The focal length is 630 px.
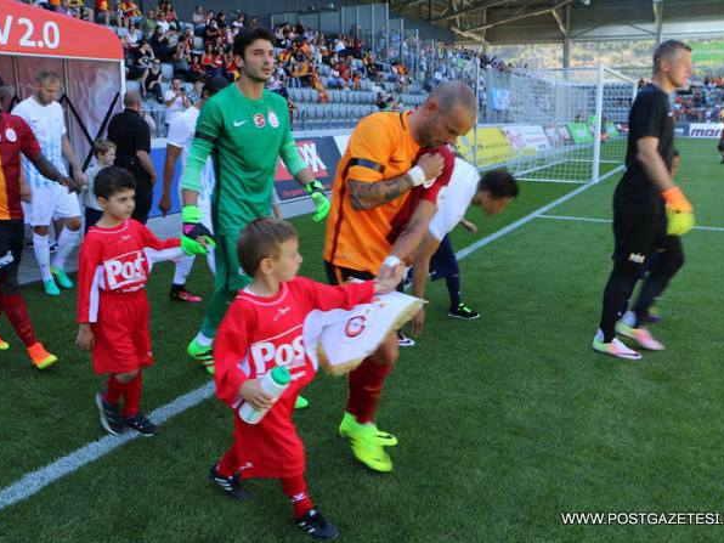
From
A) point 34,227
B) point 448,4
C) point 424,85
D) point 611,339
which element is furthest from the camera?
point 448,4

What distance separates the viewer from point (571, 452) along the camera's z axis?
341 centimetres

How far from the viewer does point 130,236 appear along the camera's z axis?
3333 millimetres

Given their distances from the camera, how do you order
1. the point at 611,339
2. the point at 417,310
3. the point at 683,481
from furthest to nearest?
the point at 611,339
the point at 683,481
the point at 417,310

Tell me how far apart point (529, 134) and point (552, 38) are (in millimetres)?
35976

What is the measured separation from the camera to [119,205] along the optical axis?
325cm

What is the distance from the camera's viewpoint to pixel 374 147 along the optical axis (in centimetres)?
280

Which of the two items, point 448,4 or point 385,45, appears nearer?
point 385,45

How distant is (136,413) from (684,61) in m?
4.09

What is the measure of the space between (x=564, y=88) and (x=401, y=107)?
15.8ft

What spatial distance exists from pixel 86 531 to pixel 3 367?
2.27 meters

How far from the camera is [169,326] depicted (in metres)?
5.36

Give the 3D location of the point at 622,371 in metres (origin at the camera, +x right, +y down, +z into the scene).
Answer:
(1.86, 0.71, 4.51)

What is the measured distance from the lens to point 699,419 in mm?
3768

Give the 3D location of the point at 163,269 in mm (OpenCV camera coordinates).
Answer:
(-2330, -29, 7389)

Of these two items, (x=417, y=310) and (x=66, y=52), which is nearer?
(x=417, y=310)

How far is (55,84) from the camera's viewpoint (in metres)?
6.08

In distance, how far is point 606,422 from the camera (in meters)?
3.76

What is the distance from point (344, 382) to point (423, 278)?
139 cm

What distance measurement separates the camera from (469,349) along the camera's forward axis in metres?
4.93

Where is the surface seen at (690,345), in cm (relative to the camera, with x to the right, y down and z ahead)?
(260, 59, 500)

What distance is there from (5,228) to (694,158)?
2347 centimetres

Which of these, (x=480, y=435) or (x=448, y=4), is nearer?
(x=480, y=435)
